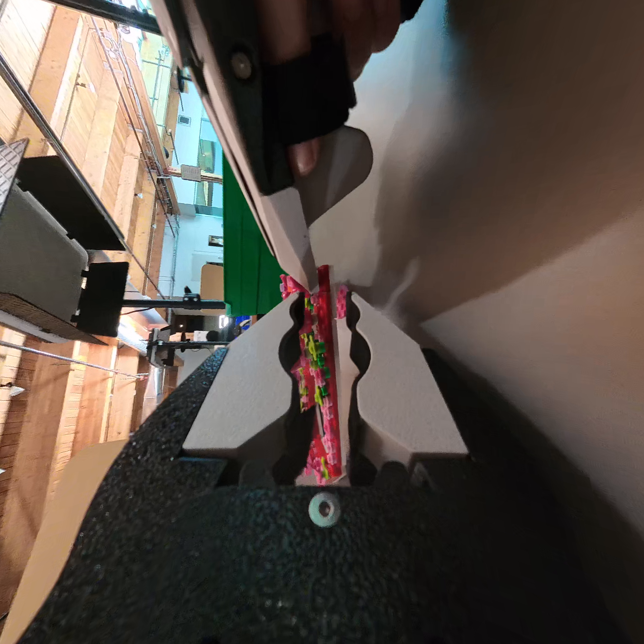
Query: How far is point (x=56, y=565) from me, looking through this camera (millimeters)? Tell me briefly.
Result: From the lens, point (x=56, y=565) is about 404 millimeters away.
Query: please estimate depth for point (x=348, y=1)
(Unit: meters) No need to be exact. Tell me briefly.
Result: The z-distance from the camera to point (x=348, y=1) is 0.09 meters.
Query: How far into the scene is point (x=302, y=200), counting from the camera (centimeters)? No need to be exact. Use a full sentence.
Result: From where the picture was taken, point (x=302, y=200) is about 12 centimeters away.
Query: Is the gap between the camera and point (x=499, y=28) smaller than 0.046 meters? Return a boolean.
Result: False
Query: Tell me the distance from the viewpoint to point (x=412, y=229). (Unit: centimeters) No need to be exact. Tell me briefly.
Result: Looking through the camera, point (x=412, y=229) is about 13 centimeters away.
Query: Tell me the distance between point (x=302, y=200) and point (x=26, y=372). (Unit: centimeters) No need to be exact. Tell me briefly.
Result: The 3D distance between point (x=302, y=200) and point (x=26, y=372) comes to 507 centimeters.
